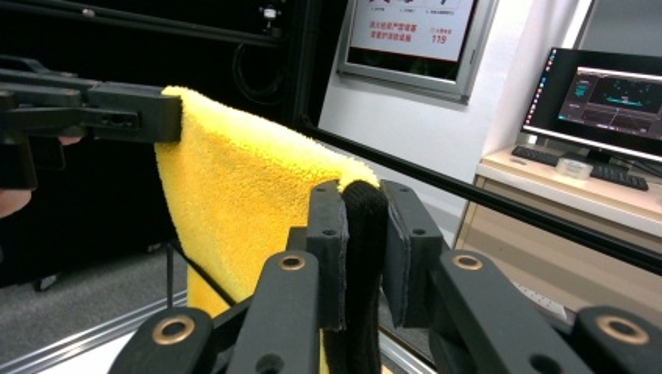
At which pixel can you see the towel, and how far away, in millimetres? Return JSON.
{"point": [233, 187], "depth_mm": 162}
